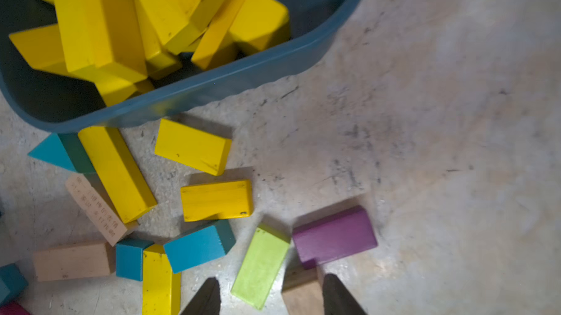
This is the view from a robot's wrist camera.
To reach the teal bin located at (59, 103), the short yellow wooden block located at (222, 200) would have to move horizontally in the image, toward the left.
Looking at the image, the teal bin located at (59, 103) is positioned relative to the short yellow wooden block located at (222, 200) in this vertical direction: up.
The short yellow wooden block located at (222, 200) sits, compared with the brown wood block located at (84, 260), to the right in the photo.
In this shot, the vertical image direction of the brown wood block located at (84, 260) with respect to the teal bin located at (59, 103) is down.
